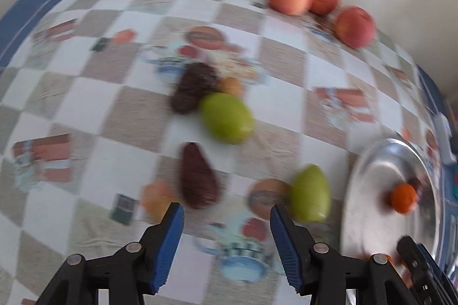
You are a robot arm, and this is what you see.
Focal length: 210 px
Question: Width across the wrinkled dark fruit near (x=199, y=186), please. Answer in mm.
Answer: 27 millimetres.

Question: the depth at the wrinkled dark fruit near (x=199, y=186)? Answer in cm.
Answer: 15.2 centimetres.

